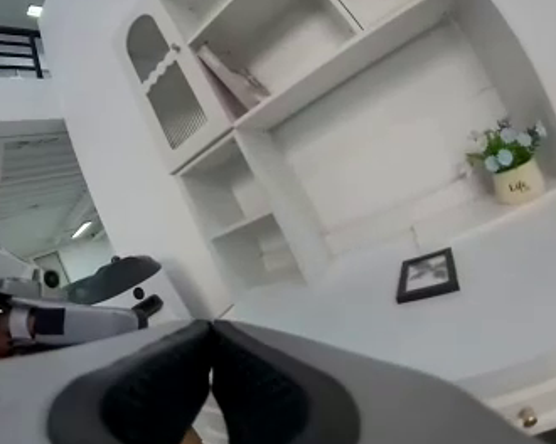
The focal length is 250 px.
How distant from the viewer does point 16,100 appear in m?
1.12

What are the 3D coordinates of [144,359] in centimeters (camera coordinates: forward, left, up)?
(7.0, 4.0, -4.5)

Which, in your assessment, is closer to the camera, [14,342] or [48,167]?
[14,342]

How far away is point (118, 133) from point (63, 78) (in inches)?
38.40

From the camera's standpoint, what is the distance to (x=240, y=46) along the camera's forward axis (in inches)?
31.73

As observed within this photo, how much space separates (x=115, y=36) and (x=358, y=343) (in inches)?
50.00

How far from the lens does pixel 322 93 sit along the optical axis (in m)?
0.79

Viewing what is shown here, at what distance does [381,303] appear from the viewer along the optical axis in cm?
52.0

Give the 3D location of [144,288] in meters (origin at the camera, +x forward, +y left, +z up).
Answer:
(0.963, 0.548, -0.295)

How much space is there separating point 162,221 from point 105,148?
2.162 feet

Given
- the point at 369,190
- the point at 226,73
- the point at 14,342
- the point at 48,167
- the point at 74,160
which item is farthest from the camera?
the point at 74,160

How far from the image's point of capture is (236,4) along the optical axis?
0.59 metres

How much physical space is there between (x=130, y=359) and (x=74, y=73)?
2157mm

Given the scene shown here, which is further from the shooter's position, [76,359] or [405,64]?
[405,64]

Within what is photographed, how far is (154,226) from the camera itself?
1.29m

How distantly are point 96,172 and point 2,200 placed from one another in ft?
7.40

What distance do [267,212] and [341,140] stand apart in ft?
1.18

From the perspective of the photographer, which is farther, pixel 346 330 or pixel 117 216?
pixel 117 216

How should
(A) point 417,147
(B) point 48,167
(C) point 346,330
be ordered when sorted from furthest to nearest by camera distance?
1. (B) point 48,167
2. (A) point 417,147
3. (C) point 346,330

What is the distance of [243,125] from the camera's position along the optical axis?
2.314 feet

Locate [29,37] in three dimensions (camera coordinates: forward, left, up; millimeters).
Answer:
(1354, 2365, 1840)

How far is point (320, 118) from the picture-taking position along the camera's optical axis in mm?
837

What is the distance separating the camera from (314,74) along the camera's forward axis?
0.59 meters
